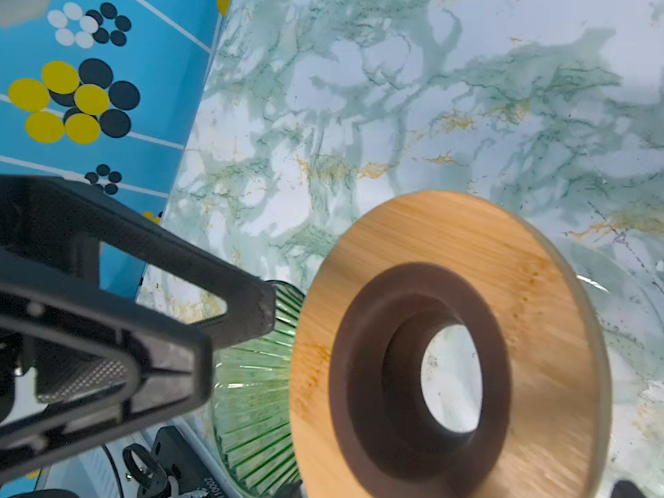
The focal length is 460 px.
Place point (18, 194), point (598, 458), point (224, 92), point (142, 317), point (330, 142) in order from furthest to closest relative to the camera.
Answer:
1. point (224, 92)
2. point (330, 142)
3. point (18, 194)
4. point (142, 317)
5. point (598, 458)

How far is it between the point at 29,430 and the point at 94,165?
50.0 centimetres

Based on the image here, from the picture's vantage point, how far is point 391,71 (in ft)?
1.040

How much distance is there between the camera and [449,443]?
0.123 metres

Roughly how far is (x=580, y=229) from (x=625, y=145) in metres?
0.044

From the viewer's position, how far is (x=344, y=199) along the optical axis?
13.16 inches

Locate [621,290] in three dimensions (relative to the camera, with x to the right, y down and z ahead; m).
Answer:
(0.133, 0.018, 0.185)

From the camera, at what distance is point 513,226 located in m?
0.104

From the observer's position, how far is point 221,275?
0.162m

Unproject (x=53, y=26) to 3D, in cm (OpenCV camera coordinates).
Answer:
(-24.4, -19.3, 50.6)

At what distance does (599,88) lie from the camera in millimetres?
205

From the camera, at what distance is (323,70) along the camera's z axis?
37.3 centimetres

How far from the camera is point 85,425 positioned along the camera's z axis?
0.115m

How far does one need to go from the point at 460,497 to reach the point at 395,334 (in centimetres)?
4.6

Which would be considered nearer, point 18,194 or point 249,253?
point 18,194

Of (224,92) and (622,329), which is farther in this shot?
(224,92)

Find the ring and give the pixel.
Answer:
[543,414]

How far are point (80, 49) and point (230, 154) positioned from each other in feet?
0.620
